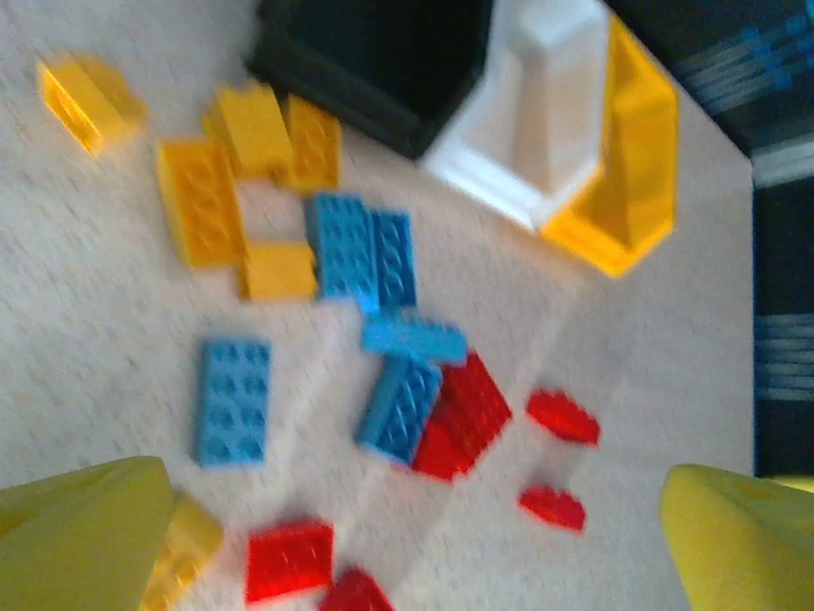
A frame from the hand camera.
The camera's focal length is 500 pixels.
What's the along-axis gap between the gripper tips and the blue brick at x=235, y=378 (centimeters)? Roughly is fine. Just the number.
14
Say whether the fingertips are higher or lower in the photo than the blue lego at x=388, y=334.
lower
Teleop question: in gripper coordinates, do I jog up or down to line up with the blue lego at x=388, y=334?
down
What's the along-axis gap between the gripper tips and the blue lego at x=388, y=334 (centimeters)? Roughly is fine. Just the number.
19
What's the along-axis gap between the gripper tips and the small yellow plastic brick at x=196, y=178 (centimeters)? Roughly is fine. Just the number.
18
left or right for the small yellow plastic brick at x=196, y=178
left
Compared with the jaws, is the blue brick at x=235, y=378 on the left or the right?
left
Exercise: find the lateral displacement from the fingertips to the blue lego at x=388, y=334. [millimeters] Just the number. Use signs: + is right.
-16
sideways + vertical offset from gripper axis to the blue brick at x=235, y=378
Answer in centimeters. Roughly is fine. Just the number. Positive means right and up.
-9, -7
